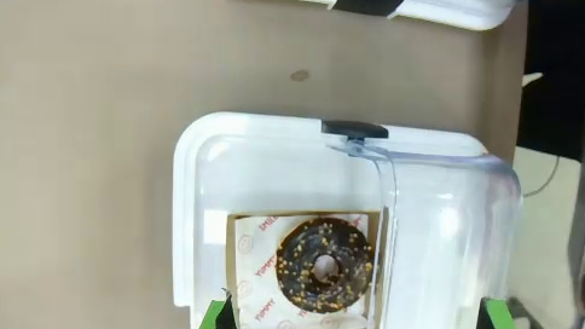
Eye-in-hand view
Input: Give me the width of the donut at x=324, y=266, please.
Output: 9.0 centimeters
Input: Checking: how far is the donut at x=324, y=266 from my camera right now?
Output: 40.3 centimeters
